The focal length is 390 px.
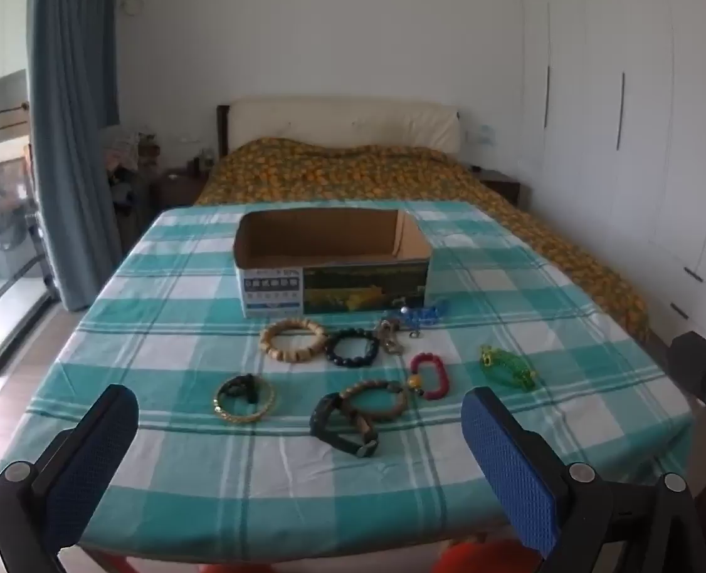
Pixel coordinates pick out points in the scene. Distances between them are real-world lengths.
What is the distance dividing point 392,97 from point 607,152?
1542 mm

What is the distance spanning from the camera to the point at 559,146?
237.8 cm

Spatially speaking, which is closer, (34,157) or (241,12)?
(34,157)

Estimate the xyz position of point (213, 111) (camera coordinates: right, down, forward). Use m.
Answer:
(-0.949, -1.241, 2.398)

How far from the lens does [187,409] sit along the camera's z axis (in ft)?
1.232

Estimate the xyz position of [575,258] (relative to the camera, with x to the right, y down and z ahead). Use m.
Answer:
(0.962, -0.113, 1.463)

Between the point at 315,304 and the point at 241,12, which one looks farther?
the point at 241,12

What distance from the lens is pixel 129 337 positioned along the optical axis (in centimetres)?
47.2

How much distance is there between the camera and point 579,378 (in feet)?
1.463

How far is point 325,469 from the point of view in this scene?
330 millimetres

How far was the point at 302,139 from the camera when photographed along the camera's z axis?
2430 millimetres

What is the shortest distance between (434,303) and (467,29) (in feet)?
8.968

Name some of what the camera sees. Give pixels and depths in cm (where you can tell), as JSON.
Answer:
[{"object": "open cardboard box", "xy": [333, 262]}, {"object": "dark bead bracelet", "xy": [353, 348]}, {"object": "black watch", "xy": [343, 428], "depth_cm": 37.5}, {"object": "pale wooden bead bracelet", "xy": [293, 340]}, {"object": "brown bead bracelet", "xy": [374, 398]}, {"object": "red bead bracelet", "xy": [430, 376]}]

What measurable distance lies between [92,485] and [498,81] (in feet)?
10.717

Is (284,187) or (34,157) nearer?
(34,157)

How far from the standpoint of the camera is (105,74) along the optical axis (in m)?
1.974

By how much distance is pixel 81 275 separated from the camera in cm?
167.7

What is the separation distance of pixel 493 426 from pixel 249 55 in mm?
2785
